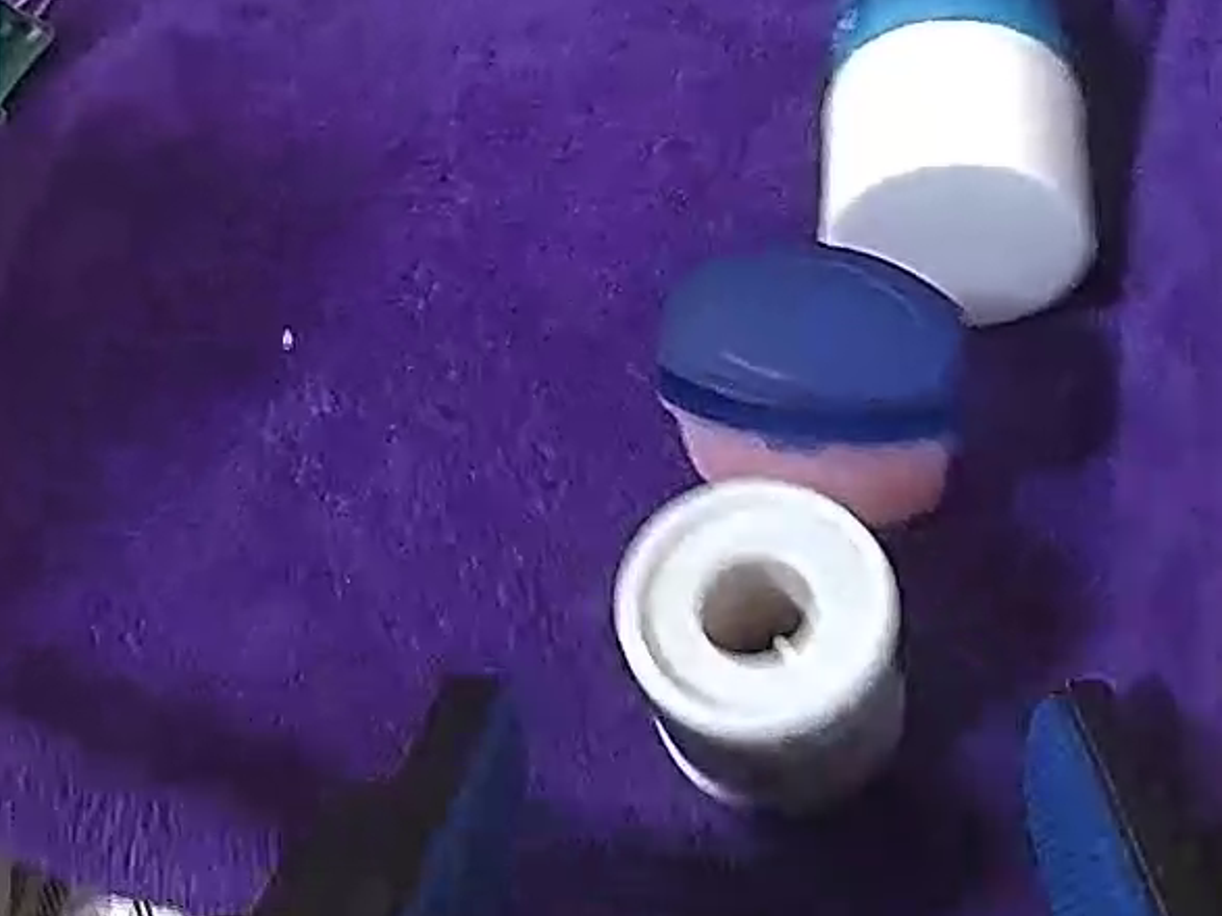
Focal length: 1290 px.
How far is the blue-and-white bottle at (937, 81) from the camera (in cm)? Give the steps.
True size ≈ 3.5 cm
Endpoints: (825, 81), (1079, 81)
Size in pixels = 1079 - 825 = 254 px
Depth = focal length × true size / size in pixels = 1290 × 3.5 / 254 = 17.8 cm
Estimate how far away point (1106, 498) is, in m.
0.167
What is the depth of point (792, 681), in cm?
12.7
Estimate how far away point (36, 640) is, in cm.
16.9
